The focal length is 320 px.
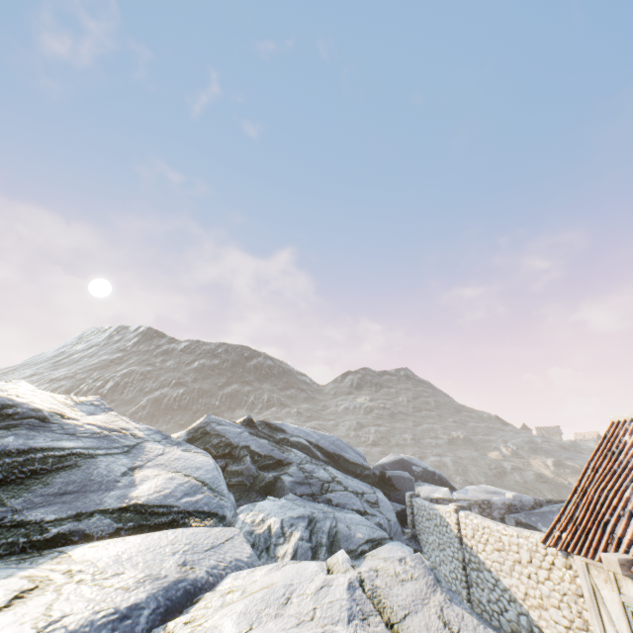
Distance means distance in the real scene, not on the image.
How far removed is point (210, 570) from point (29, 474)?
5.52 m

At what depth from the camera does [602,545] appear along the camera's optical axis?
6469 mm

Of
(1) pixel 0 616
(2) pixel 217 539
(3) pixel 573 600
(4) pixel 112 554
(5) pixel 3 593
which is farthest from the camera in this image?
(3) pixel 573 600

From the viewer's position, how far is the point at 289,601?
144 inches

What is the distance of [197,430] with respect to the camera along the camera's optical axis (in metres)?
17.9

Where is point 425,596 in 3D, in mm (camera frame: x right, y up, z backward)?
(1238, -3177, -3586)

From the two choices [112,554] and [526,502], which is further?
[526,502]

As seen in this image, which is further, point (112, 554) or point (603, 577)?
point (603, 577)

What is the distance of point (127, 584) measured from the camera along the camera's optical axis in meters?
4.35

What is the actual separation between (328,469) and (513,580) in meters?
9.95

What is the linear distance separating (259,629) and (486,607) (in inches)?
469

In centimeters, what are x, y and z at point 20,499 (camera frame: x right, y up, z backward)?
(-616, -382, -659)

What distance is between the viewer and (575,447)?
77000 mm

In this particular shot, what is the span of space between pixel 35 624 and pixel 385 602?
375 centimetres

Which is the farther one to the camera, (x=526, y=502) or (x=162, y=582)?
(x=526, y=502)

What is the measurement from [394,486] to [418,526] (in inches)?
140

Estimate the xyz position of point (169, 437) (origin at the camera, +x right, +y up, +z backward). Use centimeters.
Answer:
(-579, -478, -1248)

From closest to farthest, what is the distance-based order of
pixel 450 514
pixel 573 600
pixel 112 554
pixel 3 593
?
pixel 3 593 → pixel 112 554 → pixel 573 600 → pixel 450 514

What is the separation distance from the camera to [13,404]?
8.66 m

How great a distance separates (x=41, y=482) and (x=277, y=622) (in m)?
7.12

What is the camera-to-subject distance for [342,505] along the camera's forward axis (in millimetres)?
14812

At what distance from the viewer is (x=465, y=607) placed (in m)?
3.55

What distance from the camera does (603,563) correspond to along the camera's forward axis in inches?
237
